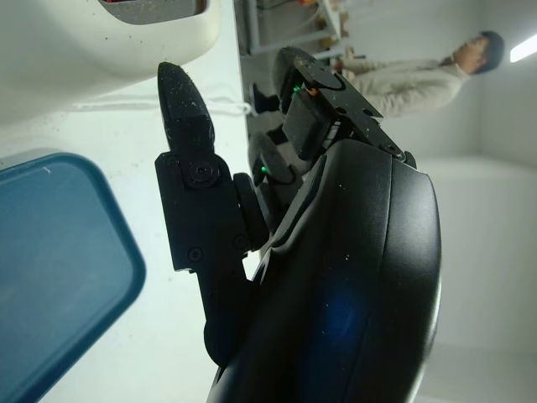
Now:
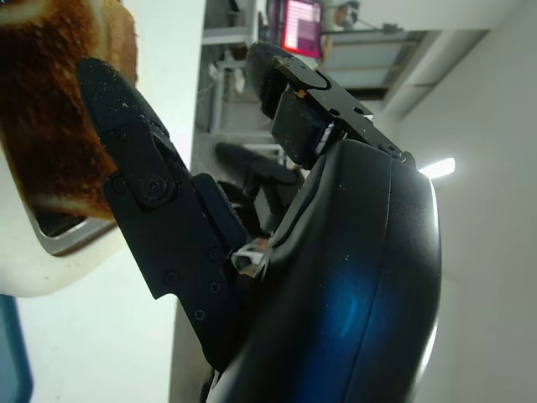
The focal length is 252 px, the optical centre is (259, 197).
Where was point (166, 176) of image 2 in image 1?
on the gripper
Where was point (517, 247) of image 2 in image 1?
out of view
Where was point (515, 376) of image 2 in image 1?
out of view
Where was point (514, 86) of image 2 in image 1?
out of view
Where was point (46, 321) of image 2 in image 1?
[142, 211]
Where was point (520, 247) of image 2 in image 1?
out of view
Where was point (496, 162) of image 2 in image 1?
out of view
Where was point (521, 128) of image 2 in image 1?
out of view
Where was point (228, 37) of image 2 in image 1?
out of view
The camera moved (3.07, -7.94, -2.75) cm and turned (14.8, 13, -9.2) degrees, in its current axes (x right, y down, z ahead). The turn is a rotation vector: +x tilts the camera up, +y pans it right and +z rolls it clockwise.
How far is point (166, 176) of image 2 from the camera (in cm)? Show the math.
Same point in image 1: it moves with the camera, so can't triangulate
Depth by eye ≈ 7.2 cm
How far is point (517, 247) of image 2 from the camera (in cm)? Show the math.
Same point in image 1: out of view, so can't triangulate
Depth by eye ≈ 232.0 cm
